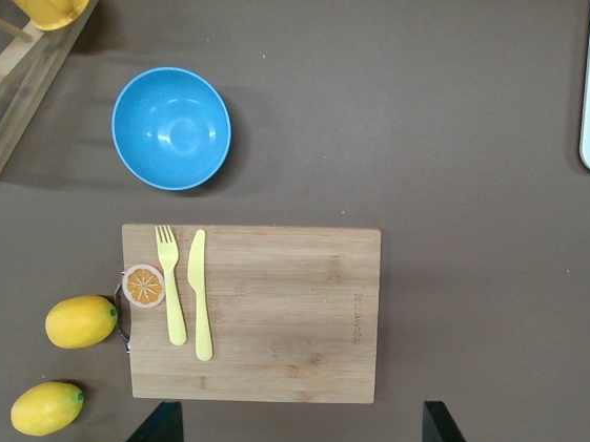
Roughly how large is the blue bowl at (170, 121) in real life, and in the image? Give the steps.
True size ≈ 13.7 cm
Edge pixels: (171, 67), (171, 189)
Size in pixels = 189 - 67 = 122 px
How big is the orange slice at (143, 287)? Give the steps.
True size ≈ 5.8 cm
Edge pixels: (143, 264), (143, 307)
Size in pixels = 307 - 264 = 43 px
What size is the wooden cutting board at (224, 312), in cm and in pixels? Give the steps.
True size ≈ 32.7 cm
Edge pixels: (130, 310), (376, 316)
Size in pixels = √((376 - 130)² + (316 - 310)²) = 246 px
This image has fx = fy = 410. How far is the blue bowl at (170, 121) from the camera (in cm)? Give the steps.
Distance = focal length × true size / size in pixels = 410 × 13.7 / 122 = 46.0 cm
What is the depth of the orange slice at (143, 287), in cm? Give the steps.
Distance = focal length × true size / size in pixels = 410 × 5.8 / 43 = 55.3 cm
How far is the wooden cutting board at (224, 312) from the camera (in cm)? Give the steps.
Distance = focal length × true size / size in pixels = 410 × 32.7 / 246 = 54.5 cm
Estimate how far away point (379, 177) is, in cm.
52.2
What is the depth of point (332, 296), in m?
0.54
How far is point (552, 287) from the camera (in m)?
0.54
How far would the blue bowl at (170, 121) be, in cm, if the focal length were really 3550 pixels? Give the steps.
Distance = focal length × true size / size in pixels = 3550 × 13.7 / 122 = 398.6 cm
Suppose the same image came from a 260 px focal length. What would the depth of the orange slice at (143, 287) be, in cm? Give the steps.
Distance = focal length × true size / size in pixels = 260 × 5.8 / 43 = 35.1 cm
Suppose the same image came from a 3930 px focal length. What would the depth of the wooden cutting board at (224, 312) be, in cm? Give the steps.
Distance = focal length × true size / size in pixels = 3930 × 32.7 / 246 = 522.4 cm
